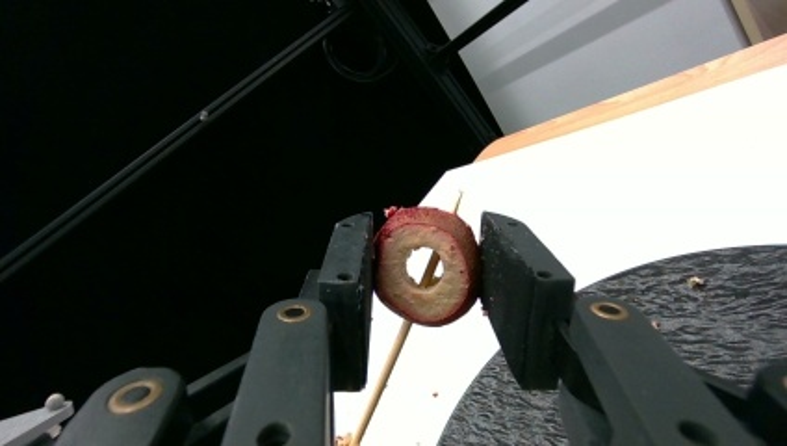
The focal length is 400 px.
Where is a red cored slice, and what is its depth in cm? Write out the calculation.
Pixel: (429, 227)
Opposite edges: (426, 209), (426, 324)
Size in pixels = 324 - 209 = 115 px
Real size: about 2.7 cm
Depth = focal length * real size / size in pixels = 400 * 2.7 / 115 = 9.4 cm
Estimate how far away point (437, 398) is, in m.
0.25
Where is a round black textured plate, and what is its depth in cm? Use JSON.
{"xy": [719, 320], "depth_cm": 15.6}
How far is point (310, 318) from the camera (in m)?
0.07
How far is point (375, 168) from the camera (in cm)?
143.6
